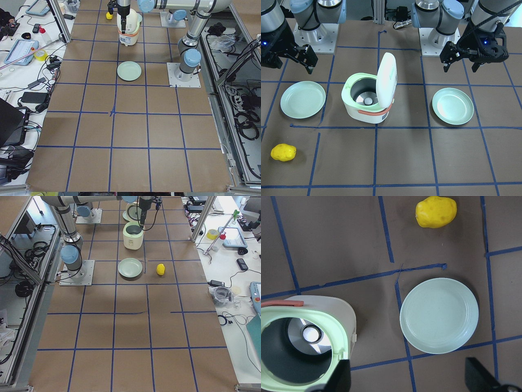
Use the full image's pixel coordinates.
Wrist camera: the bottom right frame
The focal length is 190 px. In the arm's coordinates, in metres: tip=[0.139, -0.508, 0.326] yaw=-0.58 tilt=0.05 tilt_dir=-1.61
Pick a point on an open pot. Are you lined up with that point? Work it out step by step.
Open pot: pixel (301, 347)
Spot straight below the gripper: (394, 299)
Offset right in the picture ≈ -0.222 m
Offset up in the picture ≈ -0.100 m
Picture right, in the arm's axes = (cos(yaw), sin(yaw)) = (cos(-0.58), sin(-0.58)) = (0.836, -0.548)
Picture up, in the arm's axes = (-sin(yaw), cos(yaw)) = (0.548, 0.836)
Move = offset right · picture right + offset up · picture up = -0.222 · (0.836, -0.548) + (-0.100) · (0.548, 0.836) = (-0.240, 0.038) m
New position = tip + move = (0.139, -0.508) + (-0.240, 0.038) = (-0.101, -0.470) m
Distance to move = √((-0.240)² + 0.038²) = 0.243 m
Lined up (within 0.02 m)? 0.243 ≥ 0.02, so no
